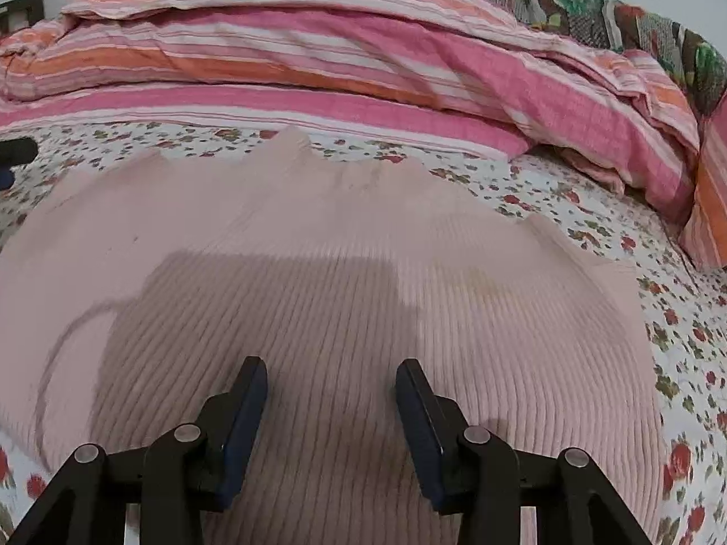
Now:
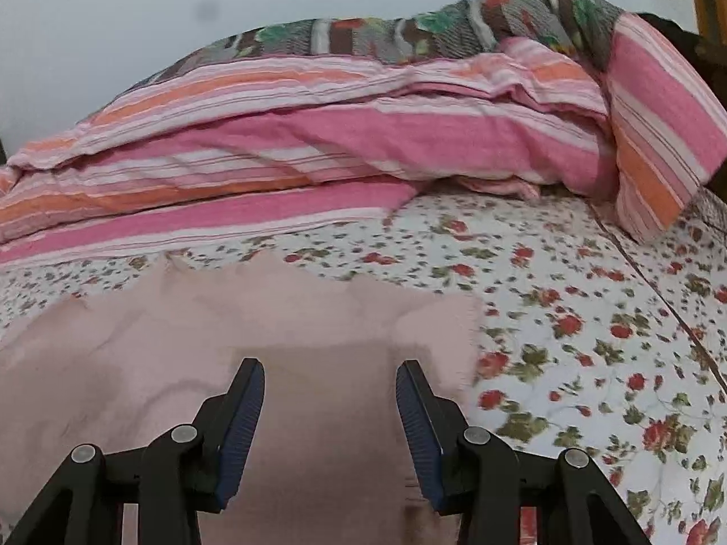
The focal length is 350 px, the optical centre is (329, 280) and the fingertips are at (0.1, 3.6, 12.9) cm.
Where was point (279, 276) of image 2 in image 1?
[436, 189]
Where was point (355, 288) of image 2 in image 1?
[535, 226]
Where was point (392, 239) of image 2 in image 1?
[523, 188]
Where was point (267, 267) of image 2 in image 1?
[415, 175]
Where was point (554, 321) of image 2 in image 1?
[663, 309]
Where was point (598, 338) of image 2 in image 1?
[688, 334]
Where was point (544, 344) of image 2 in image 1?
[664, 326]
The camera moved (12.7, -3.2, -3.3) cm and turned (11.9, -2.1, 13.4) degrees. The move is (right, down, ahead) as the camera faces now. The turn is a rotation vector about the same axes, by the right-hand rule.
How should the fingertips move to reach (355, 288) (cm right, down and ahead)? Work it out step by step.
Match in image 1: (535, 226)
Lens distortion: too large to triangulate
Estimated depth ≈ 25.6 cm
Right of the camera = (x - centre x) * depth / focal length = (355 - 329) * 25.6 / 350 = 1.9 cm
Down from the camera = (y - centre y) * depth / focal length = (288 - 280) * 25.6 / 350 = 0.6 cm
From the fingertips = (right, down, depth) - fingertips = (1.9, 0.6, 25.6) - (0.1, 3.6, 12.9) = (1.8, -3.0, 12.7) cm
Would closing now pinch that exact spot? no
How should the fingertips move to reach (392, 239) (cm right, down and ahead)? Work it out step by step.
Match in image 1: (523, 188)
Lens distortion: too large to triangulate
Estimated depth ≈ 35.5 cm
Right of the camera = (x - centre x) * depth / focal length = (392 - 329) * 35.5 / 350 = 6.4 cm
Down from the camera = (y - centre y) * depth / focal length = (239 - 280) * 35.5 / 350 = -4.2 cm
From the fingertips = (right, down, depth) - fingertips = (6.4, -4.2, 35.5) - (0.1, 3.6, 12.9) = (6.3, -7.8, 22.6) cm
Would closing now pinch that exact spot? no
